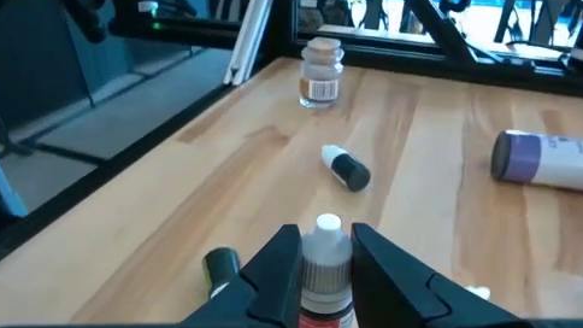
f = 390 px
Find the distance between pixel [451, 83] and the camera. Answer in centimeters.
44.6

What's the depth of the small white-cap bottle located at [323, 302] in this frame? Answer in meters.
0.102

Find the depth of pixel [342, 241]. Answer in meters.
0.100

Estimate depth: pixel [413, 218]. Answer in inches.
9.6

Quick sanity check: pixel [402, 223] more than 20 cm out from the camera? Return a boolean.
true

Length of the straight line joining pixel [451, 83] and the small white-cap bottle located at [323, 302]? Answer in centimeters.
40.5

